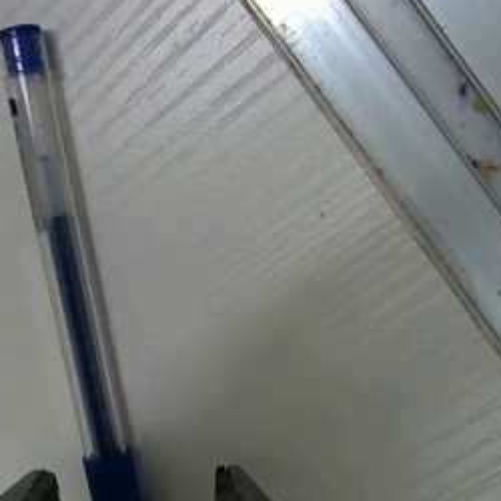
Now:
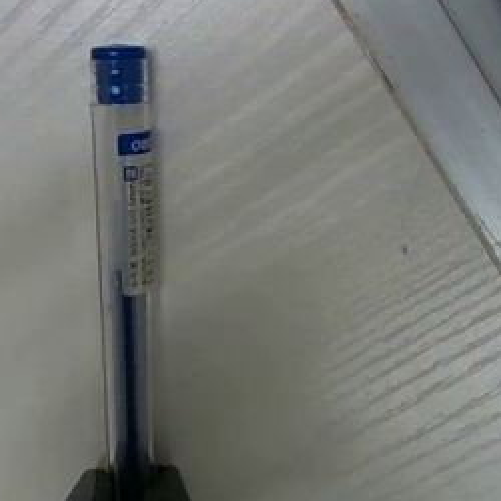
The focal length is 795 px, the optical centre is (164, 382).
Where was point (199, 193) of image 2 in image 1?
[153, 179]
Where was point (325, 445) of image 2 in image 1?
[277, 413]
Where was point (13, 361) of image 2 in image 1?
[3, 333]
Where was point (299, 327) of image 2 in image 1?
[246, 299]
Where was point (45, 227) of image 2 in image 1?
[27, 213]
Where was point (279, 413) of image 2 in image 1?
[233, 381]
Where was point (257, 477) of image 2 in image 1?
[217, 444]
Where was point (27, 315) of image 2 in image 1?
[14, 291]
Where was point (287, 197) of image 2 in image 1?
[227, 180]
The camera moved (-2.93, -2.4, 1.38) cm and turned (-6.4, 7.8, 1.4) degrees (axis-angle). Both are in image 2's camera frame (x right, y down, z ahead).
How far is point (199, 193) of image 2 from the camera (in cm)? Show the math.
Match in image 1: (153, 179)
Lens distortion: small
Corrected for the turn = (153, 179) rotated by (6.4, -7.8, -1.4) degrees = (35, 80)
Disparity in x = 35 - 199 = -164 px
Pixels from centre = 35 - 164 = -129 px
Depth = (focal length * move right - pixels from centre * move ahead) / disparity = (795 * (-2.93) - (-129) * 1.38) / (-164) = (-2329.35 - (-178.02)) / (-164) = -2151.33 / (-164) = 13.1 cm
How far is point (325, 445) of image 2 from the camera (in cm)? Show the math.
Match in image 1: (277, 413)
Lens distortion: small
Corrected for the turn = (277, 413) rotated by (6.4, -7.8, -1.4) degrees = (168, 323)
Disparity in x = 168 - 325 = -157 px
Pixels from centre = 168 - 164 = 4 px
Depth = (focal length * move right - pixels from centre * move ahead) / disparity = (795 * (-2.93) - 4 * 1.38) / (-157) = (-2329.35 - 5.52) / (-157) = -2334.87 / (-157) = 14.9 cm
